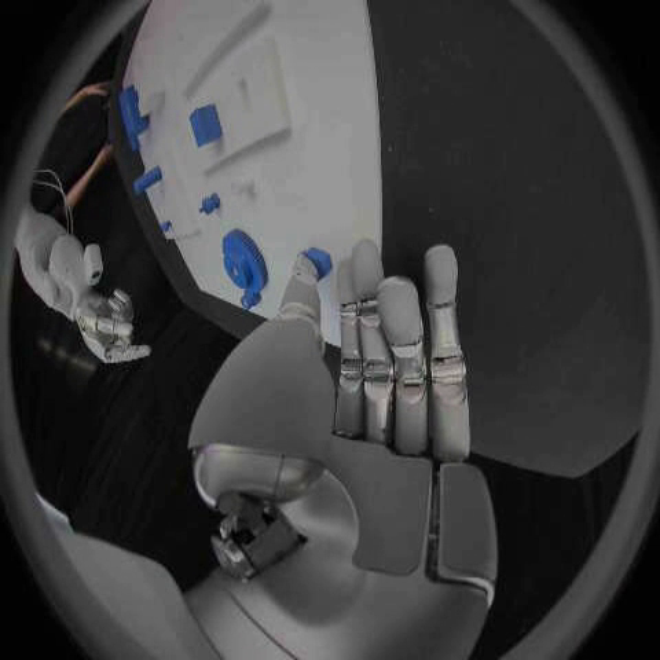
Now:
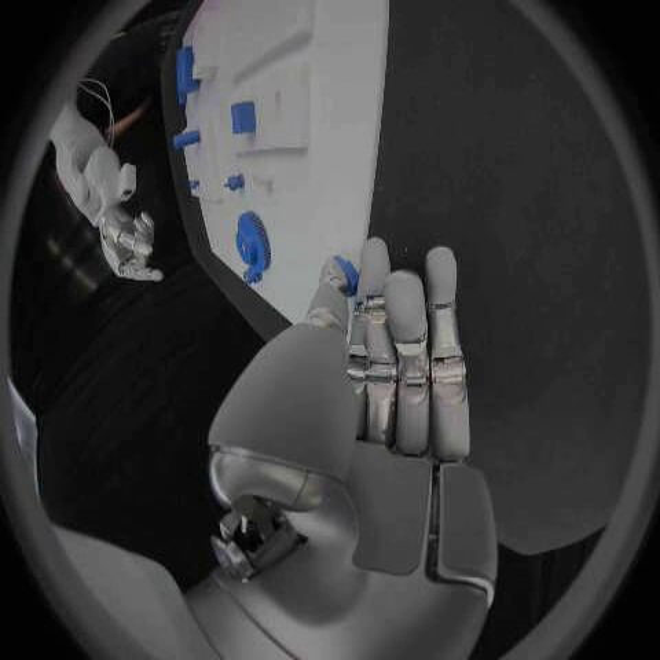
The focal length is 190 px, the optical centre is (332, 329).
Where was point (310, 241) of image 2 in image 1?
[312, 235]
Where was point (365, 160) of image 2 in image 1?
[365, 120]
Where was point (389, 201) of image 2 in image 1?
[402, 159]
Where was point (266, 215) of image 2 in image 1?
[253, 225]
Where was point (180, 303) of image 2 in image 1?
[181, 353]
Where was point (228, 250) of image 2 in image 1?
[219, 281]
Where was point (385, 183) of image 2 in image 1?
[394, 140]
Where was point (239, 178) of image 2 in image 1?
[214, 197]
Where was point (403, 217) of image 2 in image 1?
[422, 174]
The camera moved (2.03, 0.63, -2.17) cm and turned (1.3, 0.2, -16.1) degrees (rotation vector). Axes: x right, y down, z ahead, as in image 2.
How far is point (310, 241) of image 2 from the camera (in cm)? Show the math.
Match in image 1: (312, 235)
Lens distortion: too large to triangulate
Depth by eye ≈ 16.1 cm
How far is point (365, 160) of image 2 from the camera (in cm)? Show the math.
Match in image 1: (365, 120)
Lens distortion: too large to triangulate
Depth by eye ≈ 9.9 cm
